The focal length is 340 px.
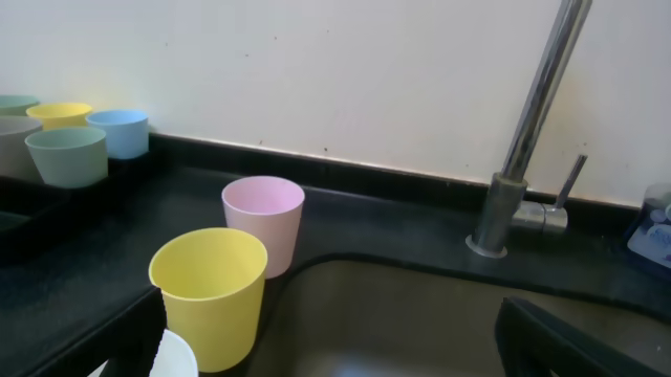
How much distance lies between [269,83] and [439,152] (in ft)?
0.854

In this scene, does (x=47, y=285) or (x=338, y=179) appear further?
(x=338, y=179)

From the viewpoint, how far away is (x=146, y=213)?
417 millimetres

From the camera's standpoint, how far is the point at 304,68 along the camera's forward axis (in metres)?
0.469

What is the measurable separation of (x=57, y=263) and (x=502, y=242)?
470mm

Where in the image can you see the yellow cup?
(211,293)

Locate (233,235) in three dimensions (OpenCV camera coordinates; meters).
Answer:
(-0.076, 0.033, 0.261)

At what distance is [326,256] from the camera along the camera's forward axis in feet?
1.232

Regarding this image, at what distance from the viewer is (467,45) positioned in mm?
429

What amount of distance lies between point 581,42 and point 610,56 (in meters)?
0.040

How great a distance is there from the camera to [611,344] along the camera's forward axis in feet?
1.100

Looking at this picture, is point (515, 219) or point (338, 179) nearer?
point (515, 219)

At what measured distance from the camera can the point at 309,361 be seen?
271 mm

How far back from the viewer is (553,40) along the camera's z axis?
0.319 meters

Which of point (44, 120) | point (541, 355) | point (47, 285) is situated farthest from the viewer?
point (44, 120)

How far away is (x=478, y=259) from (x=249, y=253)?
0.898ft

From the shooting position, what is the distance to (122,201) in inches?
17.03

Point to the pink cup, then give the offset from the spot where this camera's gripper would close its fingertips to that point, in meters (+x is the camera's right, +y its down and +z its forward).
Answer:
(263, 222), offset (-0.061, -0.004, 0.197)

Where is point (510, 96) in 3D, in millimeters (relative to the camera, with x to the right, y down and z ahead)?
(231, -124, 447)
